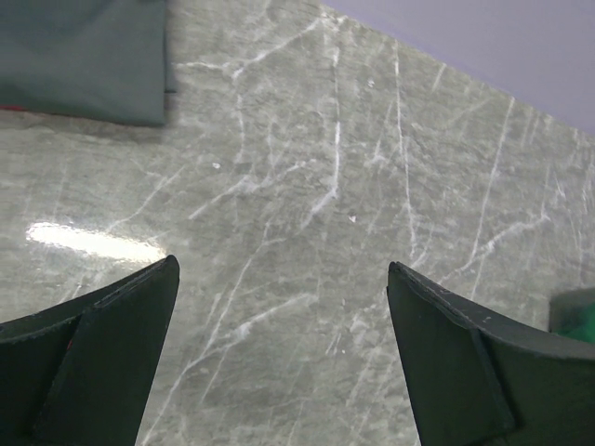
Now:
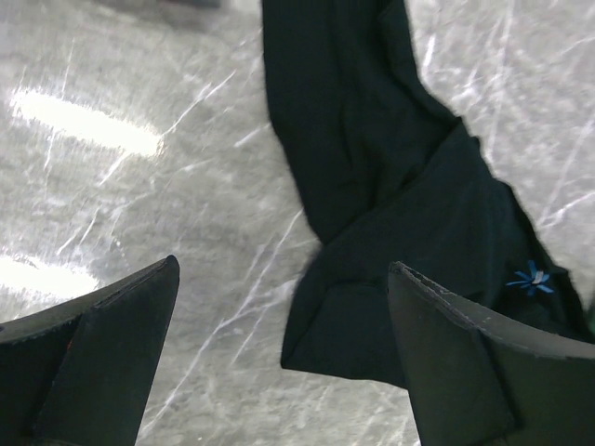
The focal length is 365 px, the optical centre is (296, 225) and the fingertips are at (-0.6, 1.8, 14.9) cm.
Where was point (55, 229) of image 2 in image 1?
[50, 293]
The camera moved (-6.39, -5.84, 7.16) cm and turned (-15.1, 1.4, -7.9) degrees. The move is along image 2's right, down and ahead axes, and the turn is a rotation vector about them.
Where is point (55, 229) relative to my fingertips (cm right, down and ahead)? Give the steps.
In image 1: (50, 293)
Lens distortion: small
Corrected for the turn = (50, 293) rotated by (15.1, -1.4, 7.9) degrees = (37, 161)
Parallax in y = 161 - 229 = -68 px
Pixels from centre = 161 - 225 = -64 px
Depth = (focal length * move down - pixels from centre * move ahead) / parallax = (365 * (-5.84) - (-64) * 7.16) / (-68) = (-2131.6 - (-458.24)) / (-68) = -1673.36 / (-68) = 24.6 cm
Right of the camera ≈ -16.4 cm
Down from the camera ≈ 0.3 cm
Offset = (right, down, depth) - fingertips = (-16.4, 0.3, 24.6) - (-0.6, 1.8, 14.9) = (-15.8, -1.5, 9.7) cm
If I closed now, would that point be between the fingertips? no
